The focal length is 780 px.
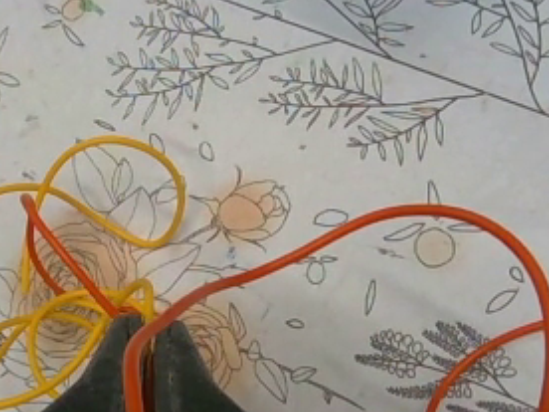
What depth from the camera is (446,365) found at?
180mm

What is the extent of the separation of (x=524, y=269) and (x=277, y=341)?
58 mm

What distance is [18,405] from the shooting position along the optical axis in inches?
8.15

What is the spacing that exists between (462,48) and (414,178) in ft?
0.111

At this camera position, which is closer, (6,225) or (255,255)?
(255,255)

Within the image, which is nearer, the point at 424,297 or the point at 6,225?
the point at 424,297

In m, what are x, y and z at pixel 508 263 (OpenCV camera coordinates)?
(0.051, 0.013, 0.182)

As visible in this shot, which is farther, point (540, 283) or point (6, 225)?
point (6, 225)

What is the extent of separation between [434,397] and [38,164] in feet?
0.423

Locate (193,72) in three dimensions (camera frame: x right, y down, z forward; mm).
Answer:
(-23, -37, 220)

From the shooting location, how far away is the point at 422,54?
20.1 centimetres

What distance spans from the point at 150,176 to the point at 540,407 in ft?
0.367

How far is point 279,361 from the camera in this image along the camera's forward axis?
191 mm

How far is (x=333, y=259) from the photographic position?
0.194 metres

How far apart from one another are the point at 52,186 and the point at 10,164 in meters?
0.018

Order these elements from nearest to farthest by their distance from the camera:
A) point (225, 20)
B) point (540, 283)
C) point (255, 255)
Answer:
point (540, 283) < point (255, 255) < point (225, 20)

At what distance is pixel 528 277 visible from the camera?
0.180 meters

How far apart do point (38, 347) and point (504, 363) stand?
0.121 metres

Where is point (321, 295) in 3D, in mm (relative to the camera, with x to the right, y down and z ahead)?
(11, 22, 193)

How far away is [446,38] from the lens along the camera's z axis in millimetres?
200

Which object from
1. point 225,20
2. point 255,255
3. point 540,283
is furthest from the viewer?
point 225,20

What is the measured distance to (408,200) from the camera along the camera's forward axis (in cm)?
19.3

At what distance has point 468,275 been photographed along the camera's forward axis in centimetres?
18.4
